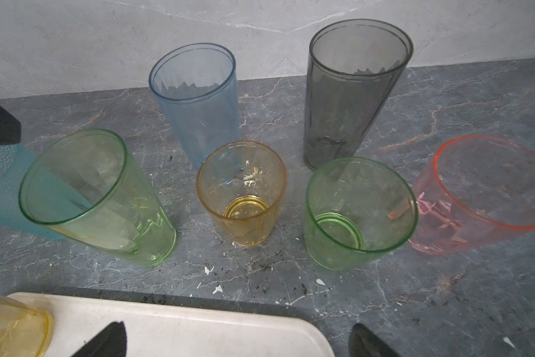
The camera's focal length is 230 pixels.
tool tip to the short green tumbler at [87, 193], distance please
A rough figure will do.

Approximately 19 cm

